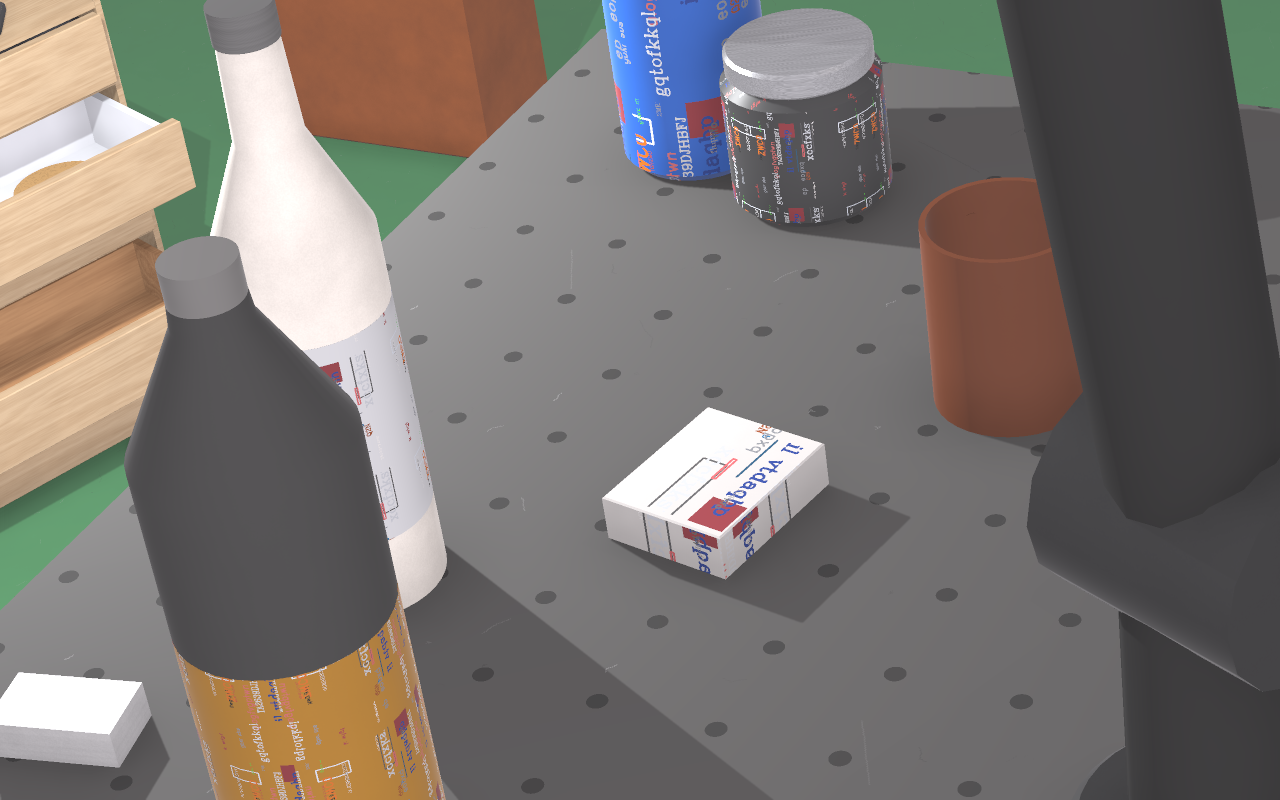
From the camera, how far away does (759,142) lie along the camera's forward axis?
1.579m

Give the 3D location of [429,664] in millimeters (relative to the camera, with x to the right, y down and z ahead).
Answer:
(-95, 120, 1328)

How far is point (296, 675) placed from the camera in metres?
1.080

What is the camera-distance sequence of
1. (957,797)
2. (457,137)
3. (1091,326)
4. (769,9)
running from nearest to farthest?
(1091,326)
(957,797)
(457,137)
(769,9)

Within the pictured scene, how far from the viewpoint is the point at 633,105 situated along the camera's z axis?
64.93 inches

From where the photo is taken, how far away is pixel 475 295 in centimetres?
159.2

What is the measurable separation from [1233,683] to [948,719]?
0.720ft

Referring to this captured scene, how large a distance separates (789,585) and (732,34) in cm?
38.7

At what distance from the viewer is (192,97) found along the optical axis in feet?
11.327

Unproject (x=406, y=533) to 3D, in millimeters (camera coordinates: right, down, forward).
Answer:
(-108, 61, 1348)

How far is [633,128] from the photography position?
1.660m

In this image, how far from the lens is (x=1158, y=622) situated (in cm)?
103.1

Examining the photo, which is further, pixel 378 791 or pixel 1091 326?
pixel 378 791

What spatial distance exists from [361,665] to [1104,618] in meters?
0.368

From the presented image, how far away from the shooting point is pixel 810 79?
1.553m

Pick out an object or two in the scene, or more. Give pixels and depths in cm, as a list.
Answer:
- jar (805, 117): 156.2 cm
- block (71, 719): 129.7 cm

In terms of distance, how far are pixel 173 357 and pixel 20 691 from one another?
0.336 m

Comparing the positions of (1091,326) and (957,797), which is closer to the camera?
(1091,326)
